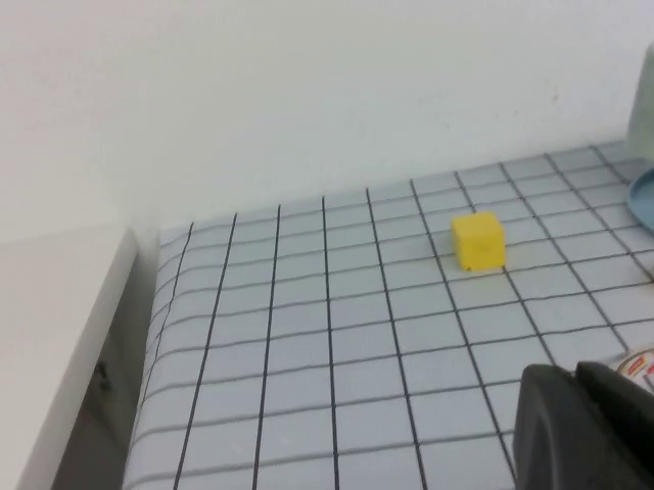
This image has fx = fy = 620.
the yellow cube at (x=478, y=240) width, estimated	4.0cm
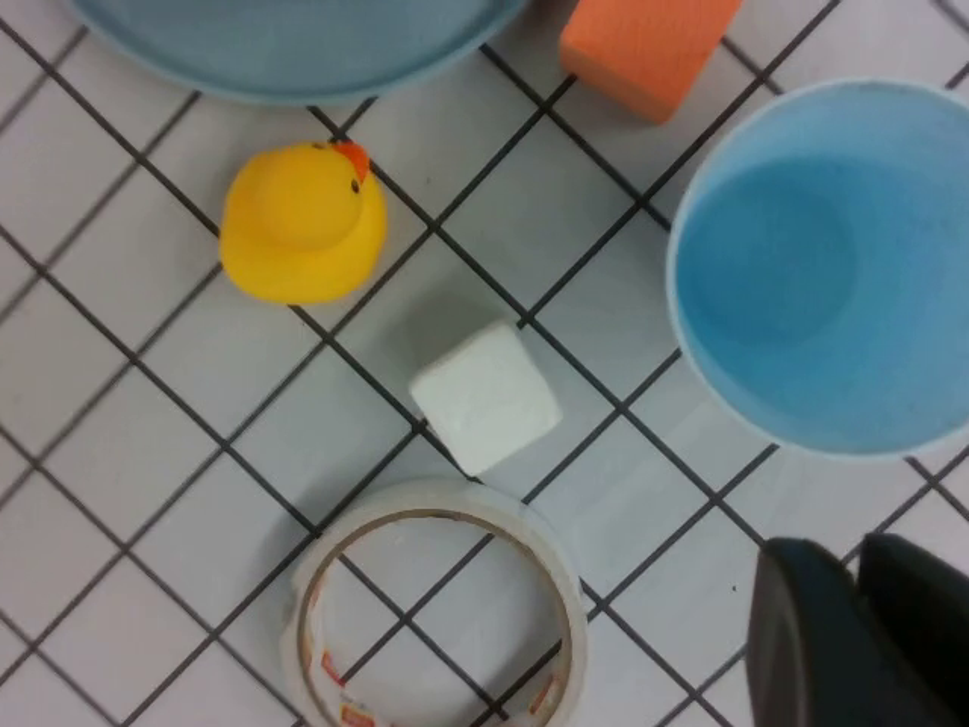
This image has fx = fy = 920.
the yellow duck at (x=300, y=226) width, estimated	4.8cm
